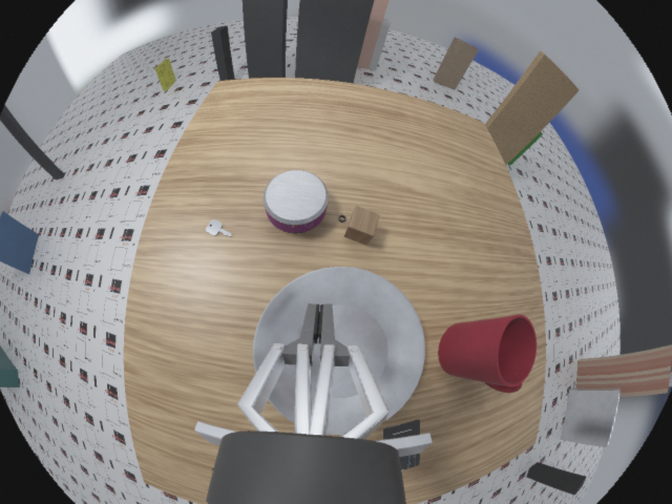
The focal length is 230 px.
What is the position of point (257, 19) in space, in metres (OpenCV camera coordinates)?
(-0.455, -1.351, 0.748)

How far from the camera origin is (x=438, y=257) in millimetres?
316

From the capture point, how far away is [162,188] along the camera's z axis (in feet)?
0.950

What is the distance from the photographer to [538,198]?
1.434 meters

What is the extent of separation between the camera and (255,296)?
26.2cm

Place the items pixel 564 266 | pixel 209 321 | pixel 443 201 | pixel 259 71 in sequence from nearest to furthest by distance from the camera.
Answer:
1. pixel 209 321
2. pixel 443 201
3. pixel 259 71
4. pixel 564 266

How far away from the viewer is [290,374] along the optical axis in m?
0.231

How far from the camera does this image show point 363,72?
159.3 cm

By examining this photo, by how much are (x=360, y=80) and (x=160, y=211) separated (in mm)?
1940

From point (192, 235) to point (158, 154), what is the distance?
1348 millimetres

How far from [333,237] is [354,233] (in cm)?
3.2

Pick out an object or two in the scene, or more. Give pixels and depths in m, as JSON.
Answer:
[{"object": "can", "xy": [295, 201], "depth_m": 0.273}, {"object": "plate", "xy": [356, 322], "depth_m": 0.266}, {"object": "cube", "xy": [361, 226], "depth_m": 0.276}, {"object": "key", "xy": [216, 228], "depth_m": 0.280}, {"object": "mug", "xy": [481, 351], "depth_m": 0.188}]

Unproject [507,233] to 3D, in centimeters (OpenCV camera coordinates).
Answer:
(34.4, -3.7, 36.1)

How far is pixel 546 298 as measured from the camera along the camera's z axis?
1.100m

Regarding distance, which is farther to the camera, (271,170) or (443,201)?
(443,201)

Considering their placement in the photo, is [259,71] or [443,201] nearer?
[443,201]

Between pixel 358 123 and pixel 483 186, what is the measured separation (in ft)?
0.949

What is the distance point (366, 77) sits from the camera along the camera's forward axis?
5.142 feet
